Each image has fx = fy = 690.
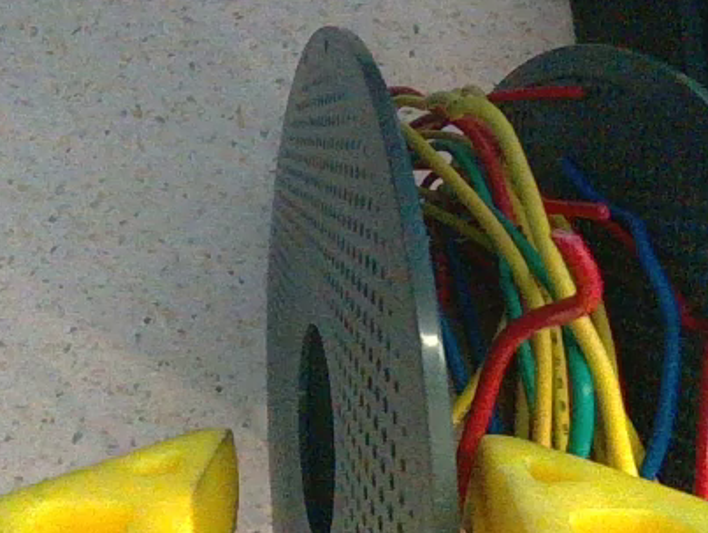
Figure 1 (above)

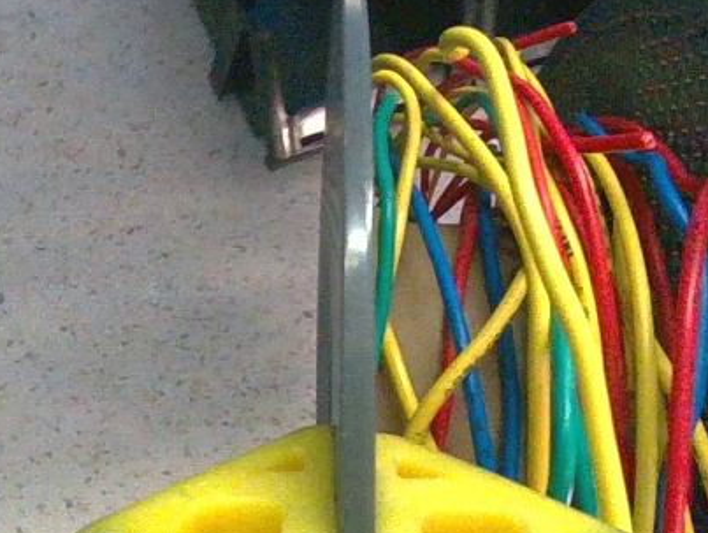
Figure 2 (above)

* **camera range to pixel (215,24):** 330 mm
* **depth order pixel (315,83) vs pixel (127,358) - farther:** pixel (315,83)
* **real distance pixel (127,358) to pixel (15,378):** 45 mm
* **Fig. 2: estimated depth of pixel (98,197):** 314 mm
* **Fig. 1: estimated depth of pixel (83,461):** 257 mm
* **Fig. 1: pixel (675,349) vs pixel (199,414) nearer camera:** pixel (675,349)
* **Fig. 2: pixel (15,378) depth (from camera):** 284 mm
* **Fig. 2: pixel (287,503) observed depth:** 73 mm
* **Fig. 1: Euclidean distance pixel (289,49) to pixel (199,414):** 152 mm
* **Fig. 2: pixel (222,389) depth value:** 311 mm
